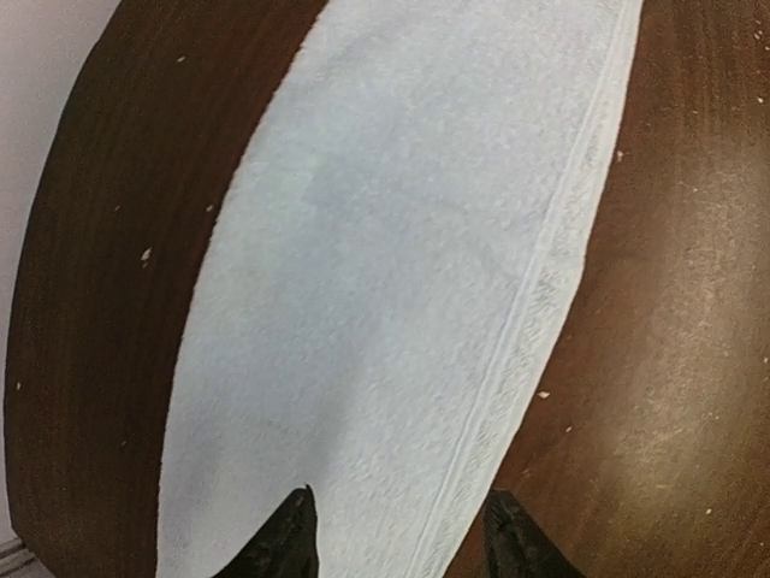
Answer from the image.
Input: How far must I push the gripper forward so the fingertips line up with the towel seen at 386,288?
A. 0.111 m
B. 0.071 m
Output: A.
